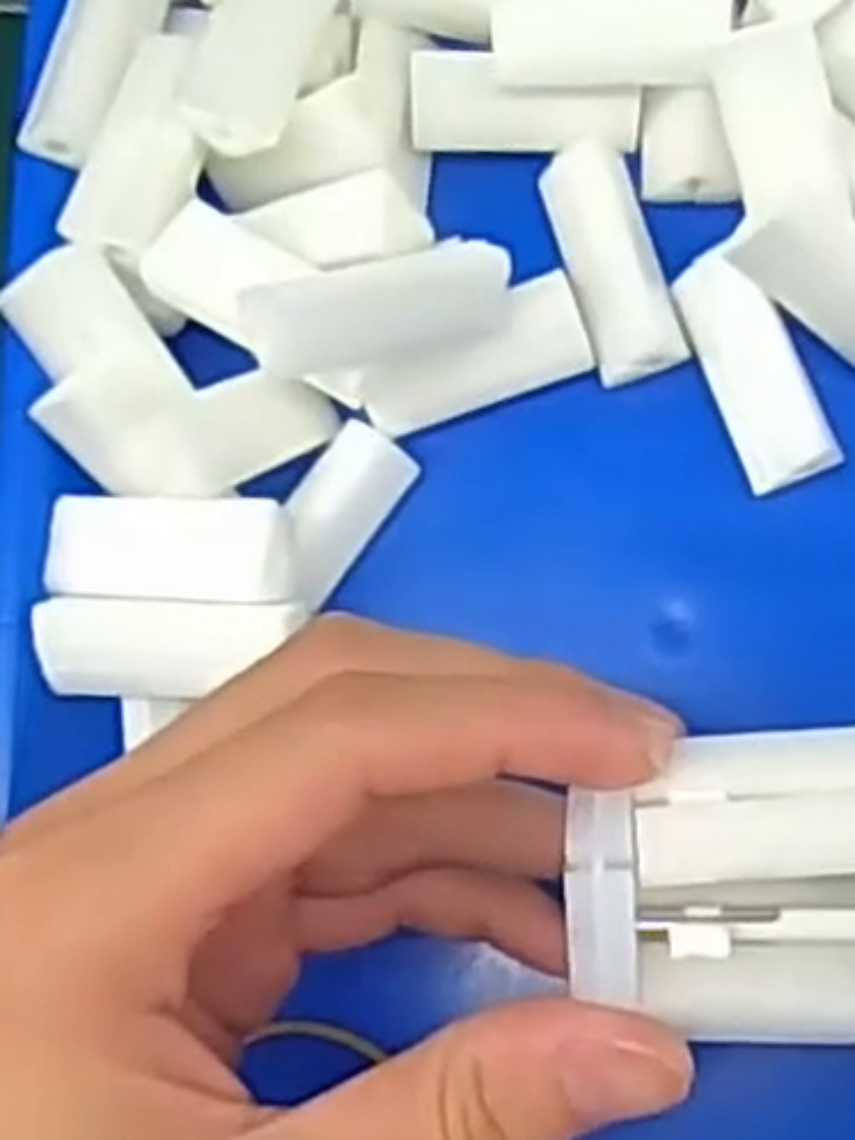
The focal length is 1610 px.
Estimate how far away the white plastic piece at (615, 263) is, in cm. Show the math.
Opposite edges: (570, 147), (649, 378)
True size ≈ 4.7 cm
Size in the image = √((649 - 570)² + (378 - 147)²) = 244 px
Distance = focal length × true size / size in the image = 1610 × 4.7 / 244 = 31.0 cm
